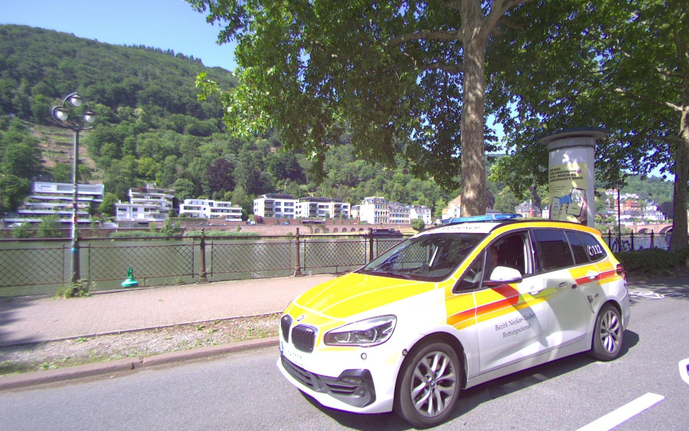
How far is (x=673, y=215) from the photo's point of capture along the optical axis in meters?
15.6

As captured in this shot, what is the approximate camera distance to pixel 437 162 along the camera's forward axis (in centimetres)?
1790

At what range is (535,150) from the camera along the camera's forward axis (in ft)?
59.7

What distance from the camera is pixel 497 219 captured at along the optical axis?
4.69 metres

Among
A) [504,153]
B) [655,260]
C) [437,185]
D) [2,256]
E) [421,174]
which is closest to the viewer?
[2,256]

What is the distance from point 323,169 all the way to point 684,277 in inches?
444

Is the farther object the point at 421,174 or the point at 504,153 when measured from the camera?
the point at 504,153

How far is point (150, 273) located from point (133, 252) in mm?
614

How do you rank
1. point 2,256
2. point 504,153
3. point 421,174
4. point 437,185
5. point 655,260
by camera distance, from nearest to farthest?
point 2,256 < point 655,260 < point 437,185 < point 421,174 < point 504,153

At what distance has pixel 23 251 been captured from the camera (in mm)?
7218

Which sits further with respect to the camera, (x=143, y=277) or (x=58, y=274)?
(x=143, y=277)

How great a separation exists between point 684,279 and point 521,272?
407 inches

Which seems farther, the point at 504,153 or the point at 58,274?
the point at 504,153

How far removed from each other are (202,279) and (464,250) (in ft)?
20.9

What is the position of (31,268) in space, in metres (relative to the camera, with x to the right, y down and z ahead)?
(-6.26, 1.03, 7.26)

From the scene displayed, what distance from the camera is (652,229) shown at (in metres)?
21.5

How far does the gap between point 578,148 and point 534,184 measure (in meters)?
9.18

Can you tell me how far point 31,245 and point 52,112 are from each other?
2.58 m

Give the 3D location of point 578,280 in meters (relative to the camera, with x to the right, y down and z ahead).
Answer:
(2.57, 0.68, 3.92)

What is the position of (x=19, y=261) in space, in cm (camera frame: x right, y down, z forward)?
(-646, 88, 721)

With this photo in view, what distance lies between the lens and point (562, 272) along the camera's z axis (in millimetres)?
3853

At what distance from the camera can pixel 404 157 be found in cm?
1788

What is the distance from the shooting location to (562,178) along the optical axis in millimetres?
10826
